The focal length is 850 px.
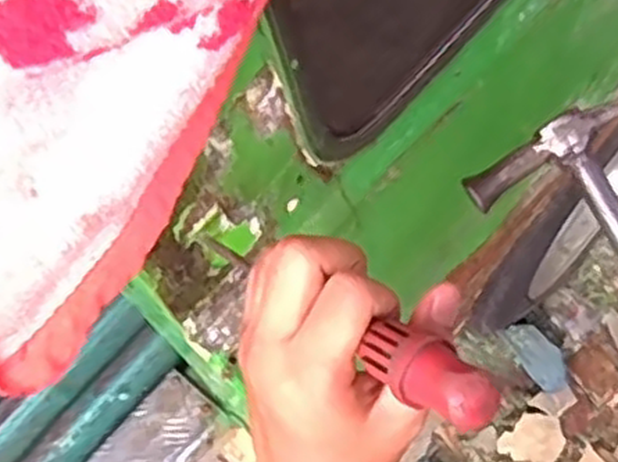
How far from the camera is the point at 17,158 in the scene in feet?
1.11

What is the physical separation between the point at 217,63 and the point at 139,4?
96 mm

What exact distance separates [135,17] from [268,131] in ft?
0.67

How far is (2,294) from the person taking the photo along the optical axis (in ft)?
1.18

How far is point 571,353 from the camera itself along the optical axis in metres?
1.39

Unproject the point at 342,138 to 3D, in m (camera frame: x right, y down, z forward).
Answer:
(0.021, -0.055, 0.519)

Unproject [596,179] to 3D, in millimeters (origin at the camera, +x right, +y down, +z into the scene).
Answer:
(141, -25, 413)

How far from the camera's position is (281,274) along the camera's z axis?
12.86 inches

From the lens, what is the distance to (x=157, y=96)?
345 millimetres

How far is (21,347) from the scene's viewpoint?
16.87 inches

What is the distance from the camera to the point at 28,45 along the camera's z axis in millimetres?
243

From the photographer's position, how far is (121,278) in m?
0.43

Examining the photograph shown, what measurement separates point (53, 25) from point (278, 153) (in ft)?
0.79

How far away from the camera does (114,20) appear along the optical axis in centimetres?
25.4

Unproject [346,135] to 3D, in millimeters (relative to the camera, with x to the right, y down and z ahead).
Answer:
(24, -57, 525)

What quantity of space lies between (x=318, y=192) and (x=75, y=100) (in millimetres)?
225
